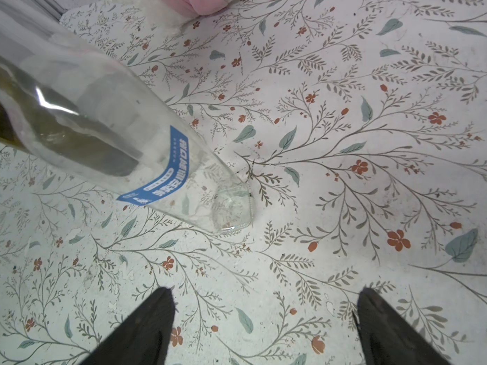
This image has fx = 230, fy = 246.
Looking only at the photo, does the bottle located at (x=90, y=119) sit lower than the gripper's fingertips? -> no
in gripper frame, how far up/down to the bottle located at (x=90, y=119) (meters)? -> up by 0.056 meters
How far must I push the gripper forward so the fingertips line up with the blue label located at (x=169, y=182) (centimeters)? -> 8.0 centimeters
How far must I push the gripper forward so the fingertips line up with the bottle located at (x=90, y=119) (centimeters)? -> 5.4 centimeters
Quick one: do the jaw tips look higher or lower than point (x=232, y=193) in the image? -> lower
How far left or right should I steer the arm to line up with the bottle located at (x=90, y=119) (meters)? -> left by 0.090 meters
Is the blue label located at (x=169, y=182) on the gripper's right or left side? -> left
